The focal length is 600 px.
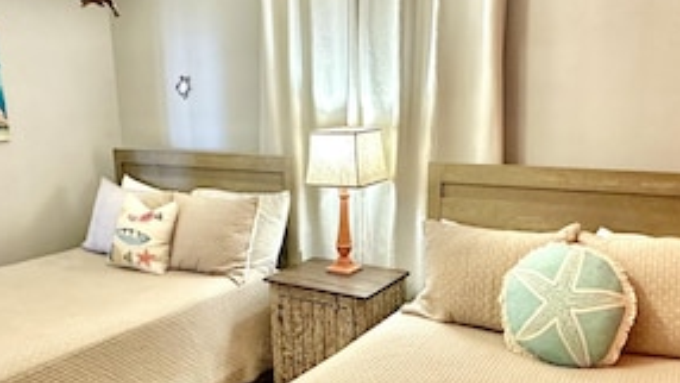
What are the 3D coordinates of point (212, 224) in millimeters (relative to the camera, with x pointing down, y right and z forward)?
(166, -599, 2787)

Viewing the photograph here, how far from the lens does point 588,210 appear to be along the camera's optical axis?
2244mm

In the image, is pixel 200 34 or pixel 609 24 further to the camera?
pixel 200 34

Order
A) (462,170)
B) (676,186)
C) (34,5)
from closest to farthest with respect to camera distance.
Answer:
(676,186) < (462,170) < (34,5)

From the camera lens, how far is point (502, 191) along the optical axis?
2.41m

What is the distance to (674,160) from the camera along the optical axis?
7.22 ft

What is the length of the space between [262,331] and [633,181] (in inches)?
66.5

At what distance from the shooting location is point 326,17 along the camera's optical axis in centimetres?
281

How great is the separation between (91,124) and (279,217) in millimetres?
1491

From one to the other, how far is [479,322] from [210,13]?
2.19 metres

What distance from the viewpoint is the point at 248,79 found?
3.19 m

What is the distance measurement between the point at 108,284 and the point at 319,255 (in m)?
1.01

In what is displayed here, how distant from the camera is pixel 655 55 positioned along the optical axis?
2199 millimetres

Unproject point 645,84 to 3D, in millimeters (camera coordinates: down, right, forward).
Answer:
(-376, 1102, 2224)

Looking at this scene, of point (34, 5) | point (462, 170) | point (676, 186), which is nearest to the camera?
point (676, 186)

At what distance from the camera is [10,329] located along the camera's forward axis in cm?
212

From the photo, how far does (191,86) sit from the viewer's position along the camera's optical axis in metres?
3.40

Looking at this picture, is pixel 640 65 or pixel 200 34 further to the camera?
pixel 200 34

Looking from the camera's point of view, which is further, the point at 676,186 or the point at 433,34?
the point at 433,34

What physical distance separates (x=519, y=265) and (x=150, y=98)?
253 centimetres

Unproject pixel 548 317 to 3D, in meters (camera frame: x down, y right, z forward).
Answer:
(0.38, 0.62, 1.75)

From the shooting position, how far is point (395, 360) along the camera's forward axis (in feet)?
5.84

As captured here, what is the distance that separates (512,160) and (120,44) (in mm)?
2490
